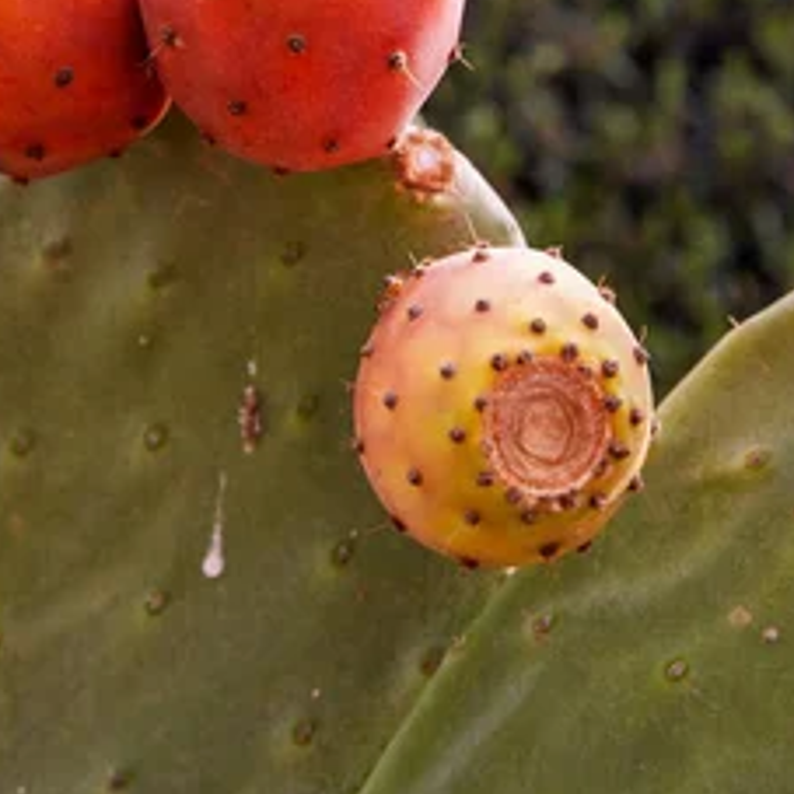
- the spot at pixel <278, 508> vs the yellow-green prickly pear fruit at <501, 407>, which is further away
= spot at pixel <278, 508>
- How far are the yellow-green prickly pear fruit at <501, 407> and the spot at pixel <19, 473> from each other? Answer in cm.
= 13.6
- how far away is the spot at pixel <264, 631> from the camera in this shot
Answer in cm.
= 50.5
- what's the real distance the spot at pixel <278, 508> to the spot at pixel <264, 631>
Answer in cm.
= 2.2
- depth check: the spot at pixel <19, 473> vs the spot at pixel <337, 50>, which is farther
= spot at pixel <19, 473>
